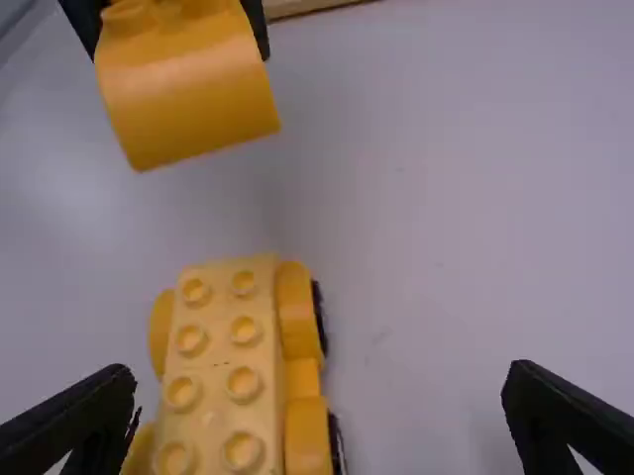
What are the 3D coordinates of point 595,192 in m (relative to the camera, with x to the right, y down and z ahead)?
(0.131, -0.023, 0.181)

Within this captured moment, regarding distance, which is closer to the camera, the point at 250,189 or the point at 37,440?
the point at 37,440

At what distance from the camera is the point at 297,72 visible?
0.295 metres

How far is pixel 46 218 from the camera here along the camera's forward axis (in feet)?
0.732

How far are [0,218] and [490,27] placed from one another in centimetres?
36.8

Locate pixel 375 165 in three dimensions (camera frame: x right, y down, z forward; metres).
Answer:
(0.032, -0.042, 0.213)

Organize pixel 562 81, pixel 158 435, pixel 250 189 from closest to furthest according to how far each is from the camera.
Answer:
1. pixel 158 435
2. pixel 250 189
3. pixel 562 81

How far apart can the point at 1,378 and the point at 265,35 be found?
17.2 cm

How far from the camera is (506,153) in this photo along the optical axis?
20.6 cm

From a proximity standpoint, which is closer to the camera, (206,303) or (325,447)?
(325,447)

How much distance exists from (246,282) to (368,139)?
0.450ft

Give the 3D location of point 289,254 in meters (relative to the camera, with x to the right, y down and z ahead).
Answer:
(-0.013, 0.006, 0.181)

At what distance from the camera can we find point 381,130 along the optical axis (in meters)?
0.234

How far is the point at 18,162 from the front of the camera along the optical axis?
10.42 inches

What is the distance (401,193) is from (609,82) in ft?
0.523

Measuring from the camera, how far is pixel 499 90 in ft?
0.805

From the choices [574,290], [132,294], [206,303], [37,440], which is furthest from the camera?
[132,294]

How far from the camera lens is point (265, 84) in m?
0.076

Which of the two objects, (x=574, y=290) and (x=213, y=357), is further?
(x=574, y=290)

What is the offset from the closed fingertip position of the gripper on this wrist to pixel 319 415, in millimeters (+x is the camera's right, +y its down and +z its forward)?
(0, 13, 11)

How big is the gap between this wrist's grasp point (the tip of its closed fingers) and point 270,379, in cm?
1.6

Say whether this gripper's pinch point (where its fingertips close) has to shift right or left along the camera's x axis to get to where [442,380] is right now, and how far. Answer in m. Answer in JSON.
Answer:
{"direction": "right", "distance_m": 0.043}

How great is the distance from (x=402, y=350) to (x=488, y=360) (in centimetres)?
3.0

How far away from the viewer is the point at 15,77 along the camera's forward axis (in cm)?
36.0

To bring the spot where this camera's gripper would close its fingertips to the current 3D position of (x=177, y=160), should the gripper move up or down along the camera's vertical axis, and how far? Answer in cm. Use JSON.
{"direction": "up", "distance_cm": 5.2}

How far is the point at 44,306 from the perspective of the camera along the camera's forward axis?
0.181 metres

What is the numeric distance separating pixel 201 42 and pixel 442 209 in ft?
0.462
